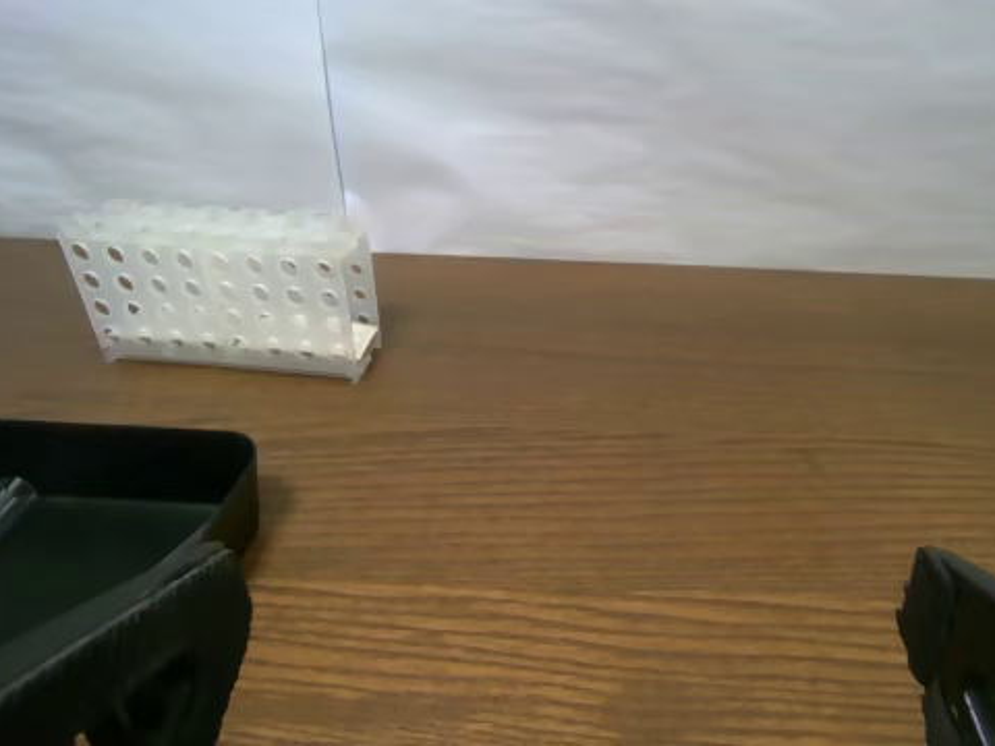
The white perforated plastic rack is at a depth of 44.0cm.
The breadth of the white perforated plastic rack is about 10.5cm.
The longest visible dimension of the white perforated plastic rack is 19.0cm.
